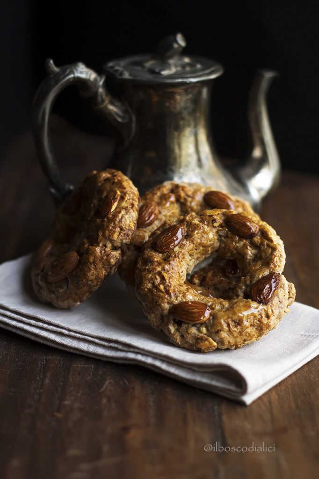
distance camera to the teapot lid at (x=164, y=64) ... 60.2 cm
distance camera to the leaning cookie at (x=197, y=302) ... 48.9 cm
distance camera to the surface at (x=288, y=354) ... 49.2 cm
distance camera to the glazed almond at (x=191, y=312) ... 48.4 cm
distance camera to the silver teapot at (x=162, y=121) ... 60.0 cm
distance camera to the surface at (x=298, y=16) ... 77.3 cm
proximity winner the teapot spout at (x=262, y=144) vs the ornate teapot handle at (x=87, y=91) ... The ornate teapot handle
